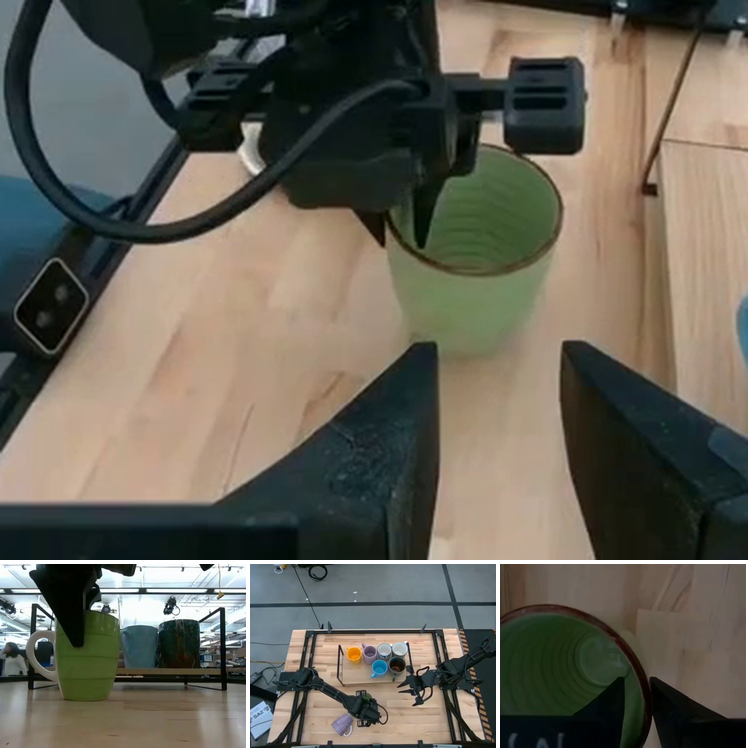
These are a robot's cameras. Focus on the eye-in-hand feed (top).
Operator: Would moving the gripper 0.6 metres in its pointing direction leave it still before the green mug at <481, 250>? Answer yes or no.
Robot: no
